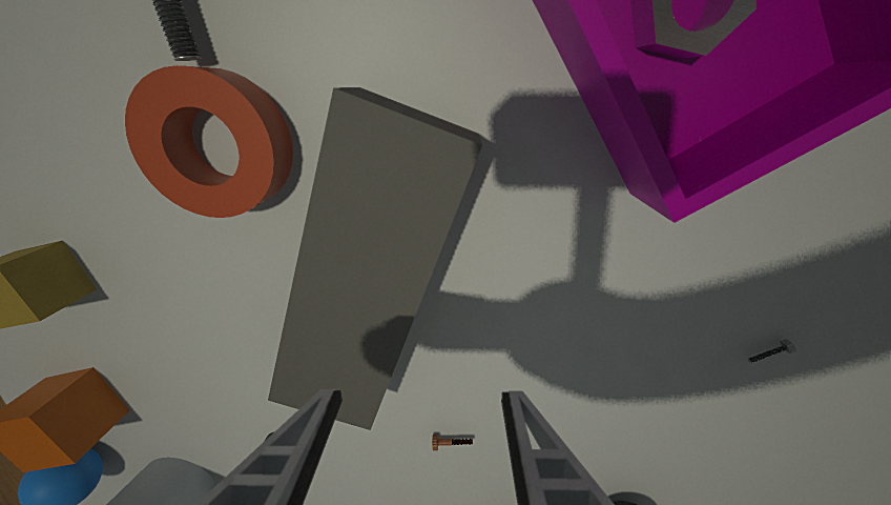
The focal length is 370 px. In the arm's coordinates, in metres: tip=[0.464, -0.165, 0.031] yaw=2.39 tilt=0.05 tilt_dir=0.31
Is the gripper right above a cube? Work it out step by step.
Cube: pixel (58, 420)
Spot straight below the gripper: (439, 263)
Gap right in the image ≈ -0.218 m
Gap up in the image ≈ -0.087 m
Image right, in the arm's axes = (cos(yaw), sin(yaw)) = (cos(2.39), sin(2.39)) = (-0.731, 0.683)
Image up, in the arm's axes = (-sin(yaw), cos(yaw)) = (-0.683, -0.731)
Move = gap right × image right + gap up × image up = -0.218 × (-0.731, 0.683) + (-0.087) × (-0.683, -0.731) = (0.219, -0.085) m
Goal = tip + move = (0.464, -0.165) + (0.219, -0.085) = (0.683, -0.250) m
Distance to move = √(0.219² + (-0.085)²) = 0.235 m
Lined up (within 0.02 m)? 0.235 ≥ 0.02, so no
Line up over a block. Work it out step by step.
Block: pixel (368, 247)
Spot straight below the gripper: (439, 263)
Gap right in the image ≈ -0.027 m
Gap up in the image ≈ 0.023 m
Image right, in the arm's axes = (cos(yaw), sin(yaw)) = (cos(2.39), sin(2.39)) = (-0.731, 0.683)
Image up, in the arm's axes = (-sin(yaw), cos(yaw)) = (-0.683, -0.731)
Move = gap right × image right + gap up × image up = -0.027 × (-0.731, 0.683) + 0.023 × (-0.683, -0.731) = (0.004, -0.035) m
Goal = tip + move = (0.464, -0.165) + (0.004, -0.035) = (0.468, -0.200) m
Distance to move = √(0.004² + (-0.035)²) = 0.035 m
Lined up before moving (within 0.02 m)? 0.035 ≥ 0.02, so no
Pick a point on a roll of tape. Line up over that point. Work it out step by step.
Roll of tape: pixel (175, 148)
Spot straight below the gripper: (439, 263)
Gap right in the image ≈ -0.113 m
Gap up in the image ≈ 0.060 m
Image right, in the arm's axes = (cos(yaw), sin(yaw)) = (cos(2.39), sin(2.39)) = (-0.731, 0.683)
Image up, in the arm's axes = (-sin(yaw), cos(yaw)) = (-0.683, -0.731)
Move = gap right × image right + gap up × image up = -0.113 × (-0.731, 0.683) + 0.060 × (-0.683, -0.731) = (0.042, -0.121) m
Goal = tip + move = (0.464, -0.165) + (0.042, -0.121) = (0.506, -0.286) m
Distance to move = √(0.042² + (-0.121)²) = 0.128 m
Lined up before moving (within 0.02 m)? 0.128 ≥ 0.02, so no
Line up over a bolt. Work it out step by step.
Bolt: pixel (448, 442)
Spot straight below the gripper: (439, 263)
Gap right in the image ≈ 0.004 m
Gap up in the image ≈ -0.125 m
Image right, in the arm's axes = (cos(yaw), sin(yaw)) = (cos(2.39), sin(2.39)) = (-0.731, 0.683)
Image up, in the arm's axes = (-sin(yaw), cos(yaw)) = (-0.683, -0.731)
Move = gap right × image right + gap up × image up = 0.004 × (-0.731, 0.683) + (-0.125) × (-0.683, -0.731) = (0.082, 0.094) m
Goal = tip + move = (0.464, -0.165) + (0.082, 0.094) = (0.546, -0.071) m
Distance to move = √(0.082² + 0.094²) = 0.125 m
Lined up before moving (within 0.02 m)? 0.125 ≥ 0.02, so no
